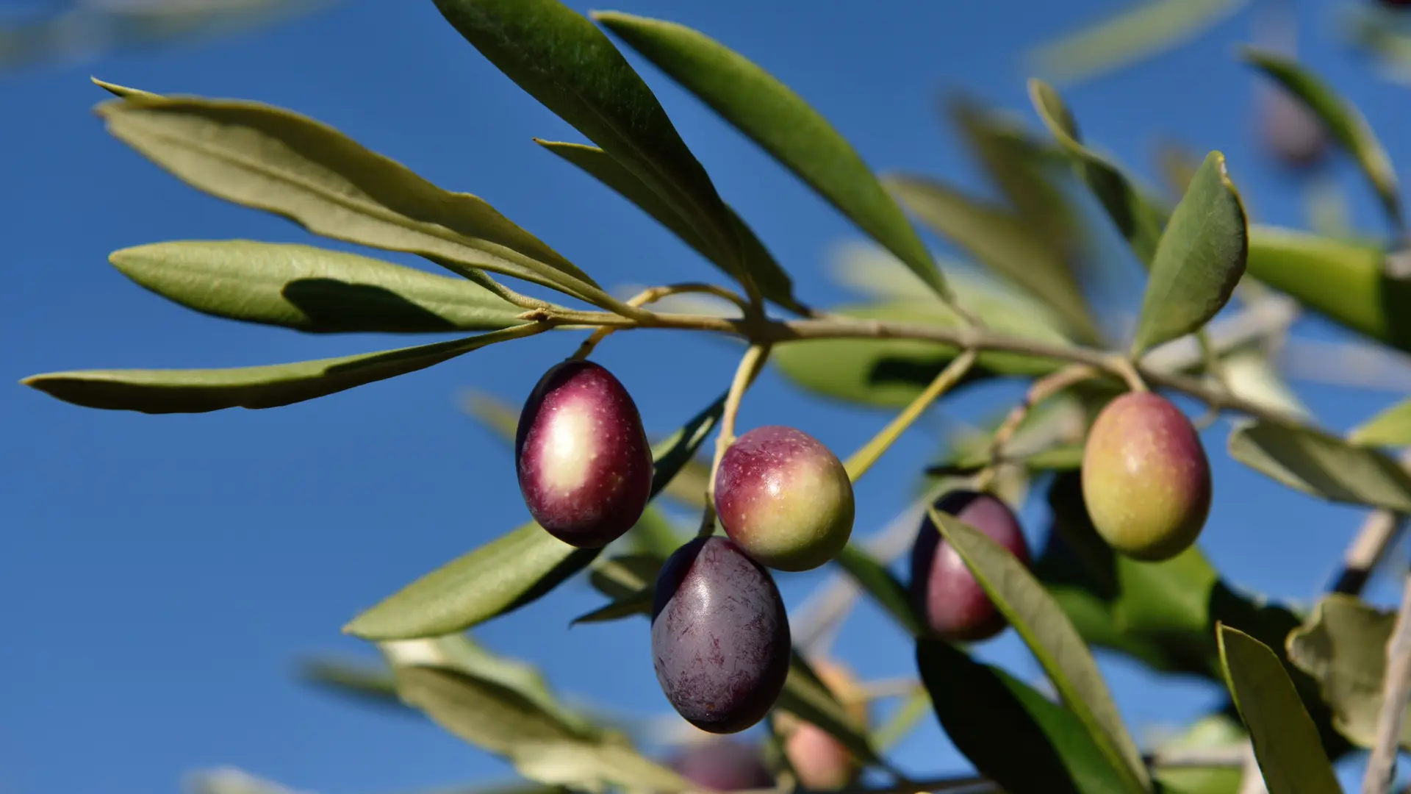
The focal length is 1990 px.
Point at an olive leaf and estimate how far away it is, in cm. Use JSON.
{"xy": [331, 185], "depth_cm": 21.3}
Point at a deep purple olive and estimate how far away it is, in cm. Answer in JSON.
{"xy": [719, 636], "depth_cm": 23.2}
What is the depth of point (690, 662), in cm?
23.5
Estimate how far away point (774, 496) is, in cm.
23.2
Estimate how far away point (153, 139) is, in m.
0.201
